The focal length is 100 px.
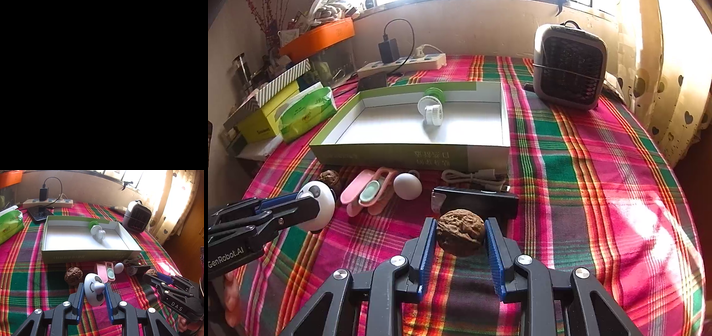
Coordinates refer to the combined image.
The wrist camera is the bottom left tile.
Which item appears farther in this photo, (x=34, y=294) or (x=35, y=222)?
(x=35, y=222)

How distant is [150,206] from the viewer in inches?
21.60

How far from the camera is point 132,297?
174 mm

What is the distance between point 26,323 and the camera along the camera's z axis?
0.037 metres

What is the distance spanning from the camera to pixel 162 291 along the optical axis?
4.59 inches

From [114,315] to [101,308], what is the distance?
0.086 m

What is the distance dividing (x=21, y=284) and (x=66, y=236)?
0.531ft

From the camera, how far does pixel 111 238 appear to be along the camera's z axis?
0.978 ft

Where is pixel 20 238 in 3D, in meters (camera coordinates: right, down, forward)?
(-0.208, -0.043, 0.176)

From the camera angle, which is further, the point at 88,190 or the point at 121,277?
the point at 88,190

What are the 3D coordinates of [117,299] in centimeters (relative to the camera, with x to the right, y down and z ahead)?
(1.6, 4.4, 8.3)

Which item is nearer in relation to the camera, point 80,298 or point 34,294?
point 80,298

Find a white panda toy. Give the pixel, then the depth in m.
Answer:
(94, 292), 0.104 m

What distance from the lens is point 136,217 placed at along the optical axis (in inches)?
14.24

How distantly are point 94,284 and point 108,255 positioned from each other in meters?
0.106

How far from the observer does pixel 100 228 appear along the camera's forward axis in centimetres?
26.8

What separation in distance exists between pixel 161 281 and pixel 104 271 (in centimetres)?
10.8

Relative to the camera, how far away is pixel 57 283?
143 millimetres
